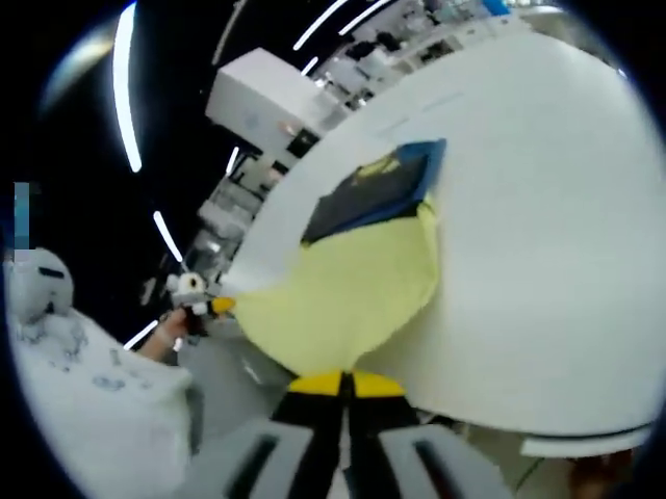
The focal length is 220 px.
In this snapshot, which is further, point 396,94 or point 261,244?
point 261,244

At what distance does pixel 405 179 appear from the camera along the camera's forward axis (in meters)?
0.295

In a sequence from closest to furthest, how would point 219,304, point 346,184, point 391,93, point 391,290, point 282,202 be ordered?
point 391,290 → point 219,304 → point 346,184 → point 391,93 → point 282,202

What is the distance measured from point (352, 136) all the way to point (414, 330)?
2.637 ft

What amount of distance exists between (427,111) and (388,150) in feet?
0.484

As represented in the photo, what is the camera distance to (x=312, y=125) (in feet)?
8.011

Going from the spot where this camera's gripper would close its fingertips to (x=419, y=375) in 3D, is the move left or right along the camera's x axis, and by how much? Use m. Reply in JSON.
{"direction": "right", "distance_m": 0.058}

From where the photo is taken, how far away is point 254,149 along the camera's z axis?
3020mm

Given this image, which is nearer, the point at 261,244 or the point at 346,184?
the point at 346,184

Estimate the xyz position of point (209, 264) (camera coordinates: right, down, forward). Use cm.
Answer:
(-369.3, -14.5, 525.6)

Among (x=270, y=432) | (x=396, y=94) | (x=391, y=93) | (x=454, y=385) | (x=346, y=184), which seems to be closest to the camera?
(x=270, y=432)

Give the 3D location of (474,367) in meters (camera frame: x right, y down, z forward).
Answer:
(0.104, 0.077, 0.137)

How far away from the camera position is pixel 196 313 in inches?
14.47

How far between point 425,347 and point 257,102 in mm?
3285

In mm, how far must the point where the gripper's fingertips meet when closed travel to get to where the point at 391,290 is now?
117

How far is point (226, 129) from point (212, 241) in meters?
3.513

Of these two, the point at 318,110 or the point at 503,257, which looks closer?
the point at 503,257

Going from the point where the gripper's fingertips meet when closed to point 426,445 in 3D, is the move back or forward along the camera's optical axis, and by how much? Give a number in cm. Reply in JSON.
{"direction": "back", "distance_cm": 8.5}

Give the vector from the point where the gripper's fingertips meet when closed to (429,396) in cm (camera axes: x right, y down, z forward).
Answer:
(6.2, 5.3, 2.5)

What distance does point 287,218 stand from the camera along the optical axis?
0.818 m

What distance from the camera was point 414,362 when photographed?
18.1 cm

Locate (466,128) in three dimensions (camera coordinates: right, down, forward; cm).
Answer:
(20.4, -23.4, 26.0)

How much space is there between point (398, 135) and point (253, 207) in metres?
6.427

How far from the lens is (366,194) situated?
14.22 inches

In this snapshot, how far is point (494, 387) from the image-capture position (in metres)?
0.115

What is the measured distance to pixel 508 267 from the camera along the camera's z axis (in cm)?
14.9

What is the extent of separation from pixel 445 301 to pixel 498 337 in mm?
64
